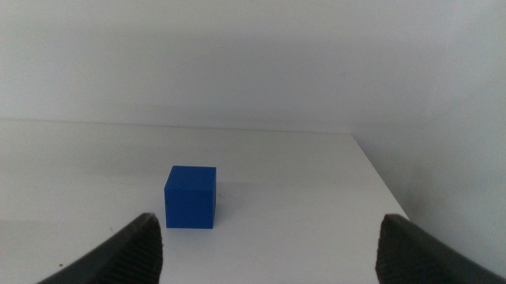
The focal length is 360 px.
Q: is the gripper right of the blue cube
1. No 2. Yes
A: 2
Q: The blue cube — how far ahead of the fingertips along the approach axis?
1. 0.237 metres 2. 0.143 metres 3. 0.656 metres 4. 0.395 metres
A: 1
